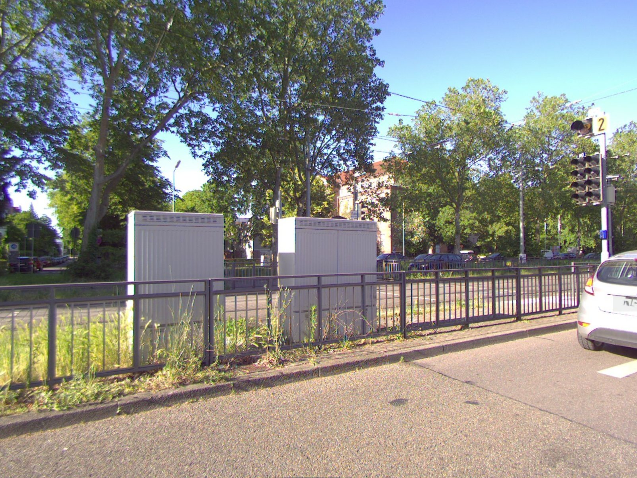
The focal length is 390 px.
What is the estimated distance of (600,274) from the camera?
17.6 ft

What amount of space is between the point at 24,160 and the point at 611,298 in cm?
2725

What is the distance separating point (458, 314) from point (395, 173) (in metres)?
32.9

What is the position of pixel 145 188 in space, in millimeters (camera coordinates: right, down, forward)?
(-16771, -4705, 37935)

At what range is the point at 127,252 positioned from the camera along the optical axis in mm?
4171

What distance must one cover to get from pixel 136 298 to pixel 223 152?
54.8 feet

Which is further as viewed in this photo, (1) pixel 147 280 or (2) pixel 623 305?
(2) pixel 623 305

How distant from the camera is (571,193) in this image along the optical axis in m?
9.59

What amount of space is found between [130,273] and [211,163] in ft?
70.8

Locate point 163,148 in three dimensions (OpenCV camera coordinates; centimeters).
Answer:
(-1632, -911, 4106)

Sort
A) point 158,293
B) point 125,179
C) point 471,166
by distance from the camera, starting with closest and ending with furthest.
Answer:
point 158,293 < point 125,179 < point 471,166

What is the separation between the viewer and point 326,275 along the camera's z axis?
213 inches

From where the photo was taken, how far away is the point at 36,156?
2122 centimetres

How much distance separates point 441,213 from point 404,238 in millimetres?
8339

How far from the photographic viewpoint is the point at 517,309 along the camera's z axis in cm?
804

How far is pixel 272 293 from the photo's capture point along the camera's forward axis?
445 centimetres

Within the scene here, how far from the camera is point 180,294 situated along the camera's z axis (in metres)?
4.18

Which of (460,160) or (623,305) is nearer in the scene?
(623,305)

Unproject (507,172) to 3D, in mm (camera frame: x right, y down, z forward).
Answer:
(22992, -7760, 47915)

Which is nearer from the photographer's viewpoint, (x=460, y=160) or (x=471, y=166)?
(x=460, y=160)

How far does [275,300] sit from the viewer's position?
17.5 ft

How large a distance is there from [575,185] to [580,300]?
541cm

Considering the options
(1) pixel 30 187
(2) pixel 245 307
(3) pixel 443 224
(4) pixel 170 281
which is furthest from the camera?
(3) pixel 443 224
